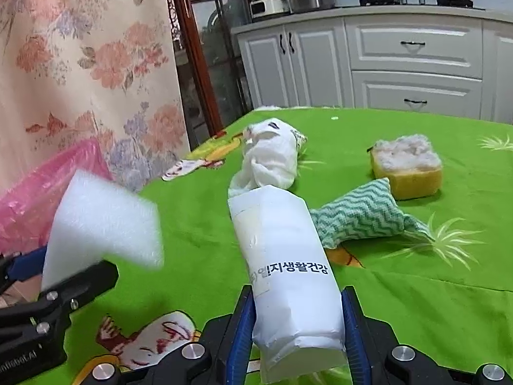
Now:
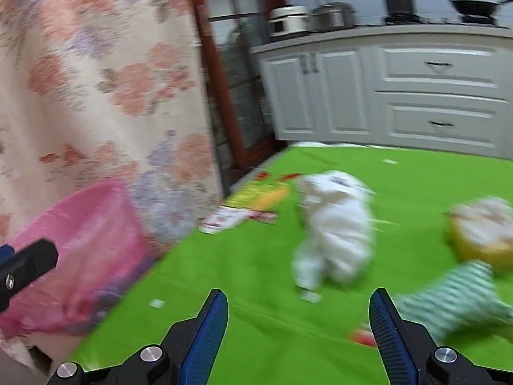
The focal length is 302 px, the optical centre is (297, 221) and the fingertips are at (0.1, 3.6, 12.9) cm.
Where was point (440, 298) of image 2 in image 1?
[338, 204]
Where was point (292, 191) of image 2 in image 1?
[241, 143]
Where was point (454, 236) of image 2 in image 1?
[373, 167]
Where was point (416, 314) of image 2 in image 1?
[316, 220]
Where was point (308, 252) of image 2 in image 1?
[238, 181]
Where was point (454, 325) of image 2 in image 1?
[350, 226]
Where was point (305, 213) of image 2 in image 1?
[244, 154]
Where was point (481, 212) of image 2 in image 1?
[401, 146]
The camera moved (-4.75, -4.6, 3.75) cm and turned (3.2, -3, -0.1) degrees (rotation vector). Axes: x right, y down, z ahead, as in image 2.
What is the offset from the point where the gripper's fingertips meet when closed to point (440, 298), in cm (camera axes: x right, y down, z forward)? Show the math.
Match in image 1: (338, 204)
Lens distortion: too large to triangulate
Estimated depth ~ 16.3 cm
Right of the camera ~ 8.6 cm
Down from the camera ~ 4.6 cm
Offset = (right, down, depth) - fingertips = (8.6, 4.6, 16.3) - (0.1, 3.6, 12.9) = (8.5, 1.0, 3.4) cm
If I closed now, would that point be between the fingertips? no
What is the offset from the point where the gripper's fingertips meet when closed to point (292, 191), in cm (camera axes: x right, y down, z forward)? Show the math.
Match in image 1: (241, 143)
Lens distortion: small
Without the rotation = (241, 143) rotated by (-3.2, 3, 0.1) degrees = (258, 161)
Shift in x = 258 - 292 = -34 px
Pixels from centre = 258 - 297 = -39 px
Depth = (focal length * move right - pixels from centre * move ahead) / shift = (302 * (-4.75) - (-39) * 3.75) / (-34) = (-1434.5 - (-146.25)) / (-34) = -1288.25 / (-34) = 37.9 cm
Right of the camera = (x - centre x) * depth / focal length = (292 - 297) * 37.9 / 302 = -0.6 cm
Down from the camera = (y - centre y) * depth / focal length = (191 - 221) * 37.9 / 302 = -3.8 cm
Offset = (right, down, depth) - fingertips = (-0.6, -3.8, 37.9) - (0.1, 3.6, 12.9) = (-0.7, -7.4, 25.0) cm
If I closed now, would that point be between the fingertips? no
